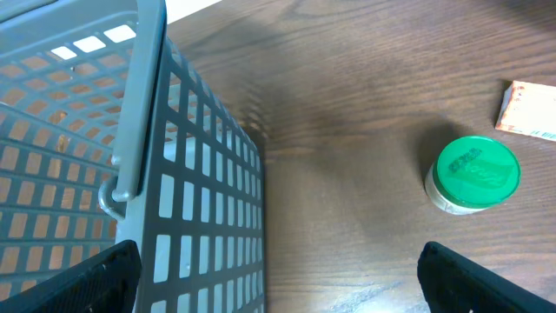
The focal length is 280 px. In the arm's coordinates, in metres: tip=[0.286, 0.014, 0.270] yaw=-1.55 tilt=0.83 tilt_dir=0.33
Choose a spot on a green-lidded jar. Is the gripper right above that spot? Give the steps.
Green-lidded jar: pixel (473, 176)
Going straight down, the gripper lands at: (350, 252)
Gap right in the picture ≈ 0.120 m
Gap up in the picture ≈ 0.065 m
Picture right, in the arm's axes = (cos(yaw), sin(yaw)) = (cos(-1.55), sin(-1.55)) = (0.021, -1.000)
Picture up, in the arm's axes = (-sin(yaw), cos(yaw)) = (1.000, 0.021)
Move = gap right × picture right + gap up × picture up = 0.120 × (0.021, -1.000) + 0.065 × (1.000, 0.021) = (0.068, -0.119) m
New position = tip + move = (0.286, 0.014) + (0.068, -0.119) = (0.354, -0.105) m
Length of the move = √(0.068² + (-0.119)²) = 0.137 m
Lined up (within 0.02 m)? 0.137 ≥ 0.02, so no
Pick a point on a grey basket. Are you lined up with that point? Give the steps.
Grey basket: pixel (180, 195)
Going straight down, the gripper lands at: (350, 252)
Gap right in the picture ≈ -0.085 m
Gap up in the picture ≈ 0.035 m
Picture right, in the arm's axes = (cos(yaw), sin(yaw)) = (cos(-1.55), sin(-1.55)) = (0.021, -1.000)
Picture up, in the arm's axes = (-sin(yaw), cos(yaw)) = (1.000, 0.021)
Move = gap right × picture right + gap up × picture up = -0.085 × (0.021, -1.000) + 0.035 × (1.000, 0.021) = (0.033, 0.086) m
New position = tip + move = (0.286, 0.014) + (0.033, 0.086) = (0.319, 0.100) m
Length of the move = √(0.033² + 0.086²) = 0.092 m
Lined up (within 0.02 m)? 0.092 ≥ 0.02, so no
